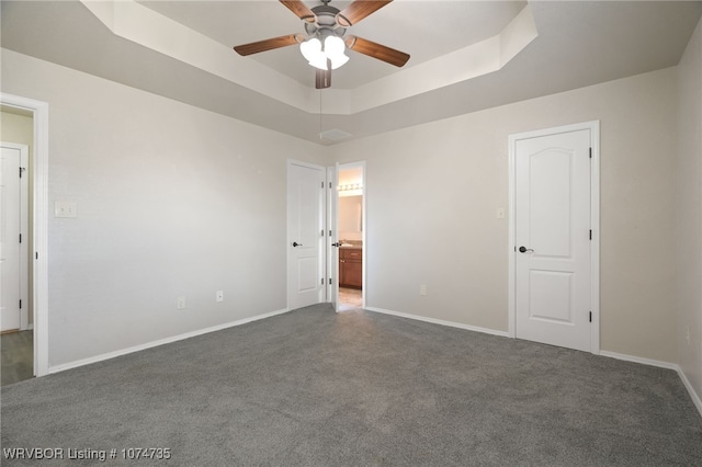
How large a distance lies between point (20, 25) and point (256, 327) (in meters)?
3.18

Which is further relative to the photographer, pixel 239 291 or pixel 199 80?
pixel 239 291

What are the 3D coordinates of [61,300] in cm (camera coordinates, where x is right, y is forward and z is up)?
(-236, 268, -55)

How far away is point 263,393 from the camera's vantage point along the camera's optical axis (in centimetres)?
230

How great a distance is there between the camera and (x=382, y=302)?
4.55 metres

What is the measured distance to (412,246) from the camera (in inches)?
167

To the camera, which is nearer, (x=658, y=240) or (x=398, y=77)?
(x=658, y=240)

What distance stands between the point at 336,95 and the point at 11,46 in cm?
274

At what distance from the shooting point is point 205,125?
3.65 m

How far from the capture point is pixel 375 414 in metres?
2.02

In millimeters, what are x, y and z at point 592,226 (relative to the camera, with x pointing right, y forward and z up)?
(2213, 3010, 65)

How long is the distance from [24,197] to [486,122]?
17.7 feet

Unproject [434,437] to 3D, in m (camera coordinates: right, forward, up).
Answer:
(0.46, 1.80, -1.12)

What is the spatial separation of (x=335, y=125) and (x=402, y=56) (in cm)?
200

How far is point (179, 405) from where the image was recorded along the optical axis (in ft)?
7.01

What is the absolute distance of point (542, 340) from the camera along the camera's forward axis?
10.8ft

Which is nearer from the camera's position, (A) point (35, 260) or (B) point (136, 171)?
(A) point (35, 260)

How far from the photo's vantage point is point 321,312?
4.50m

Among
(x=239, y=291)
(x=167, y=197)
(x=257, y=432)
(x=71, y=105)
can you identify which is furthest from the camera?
(x=239, y=291)

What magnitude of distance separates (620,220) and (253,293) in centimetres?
392

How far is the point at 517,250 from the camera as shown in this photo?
3447 millimetres

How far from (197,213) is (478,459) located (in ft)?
10.9

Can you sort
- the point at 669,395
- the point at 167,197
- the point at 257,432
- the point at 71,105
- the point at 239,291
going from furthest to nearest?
the point at 239,291 > the point at 167,197 > the point at 71,105 > the point at 669,395 > the point at 257,432
